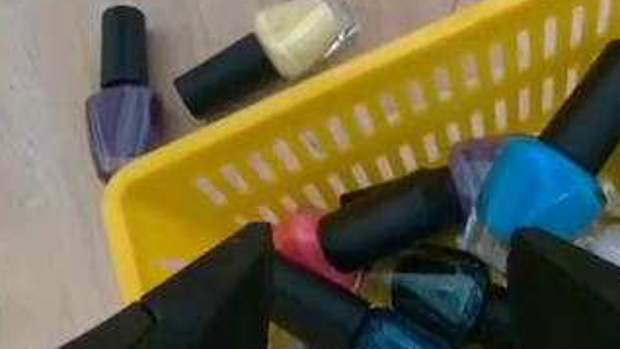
Input: Can you tell if the yellow bottle near (266, 47) is more than 16 centimetres away from the camera?
Output: Yes
Input: Tell me how far into the scene point (568, 190) sits, measured from the camera. Reply in plain English.
Output: Point (568, 190) sits 14.1 centimetres from the camera.
Input: Please determine whether the purple bottle near (119, 106) is closer to the camera than the yellow bin near (517, 59).
Output: No
Input: I want to know how far point (82, 26) is from the camera. Reply in plain English.
Output: Point (82, 26) appears at a camera distance of 23.7 centimetres.
Input: What depth would a depth sensor at the camera report for point (301, 279)? Reply in plain English.
Output: The camera sees point (301, 279) at a depth of 15.0 centimetres.
Input: If I'm looking through this camera, how far away is point (332, 180)? Reply in plain English.
Output: The range from the camera to point (332, 180) is 16.5 centimetres.
Input: How much is the distance from the purple bottle near (119, 106) to the yellow bin near (517, 59)? Reply in plain English.
Output: Measured in 3D, the distance from the purple bottle near (119, 106) to the yellow bin near (517, 59) is 12.4 centimetres.
